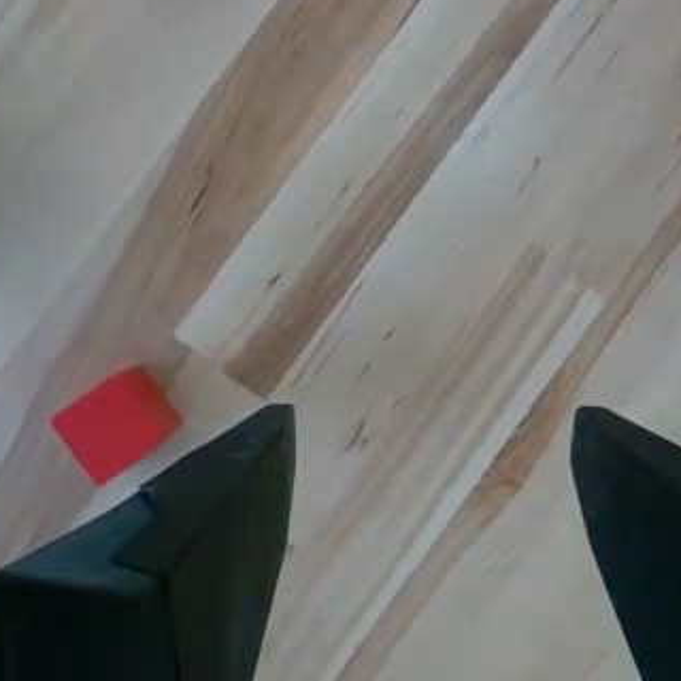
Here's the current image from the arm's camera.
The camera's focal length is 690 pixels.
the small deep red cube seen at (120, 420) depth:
232mm
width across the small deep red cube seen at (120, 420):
37mm
